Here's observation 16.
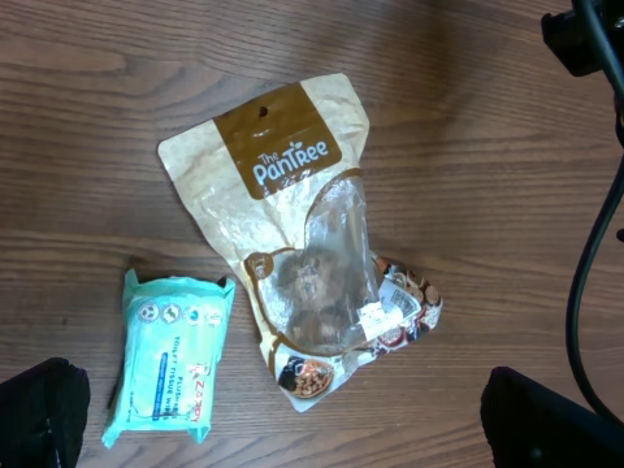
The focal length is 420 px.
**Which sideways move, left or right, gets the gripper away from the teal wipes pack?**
Right.

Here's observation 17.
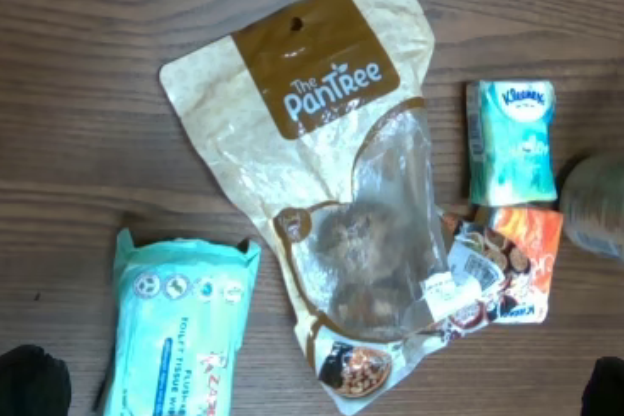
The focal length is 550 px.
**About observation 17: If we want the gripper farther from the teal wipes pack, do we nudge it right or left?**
Right.

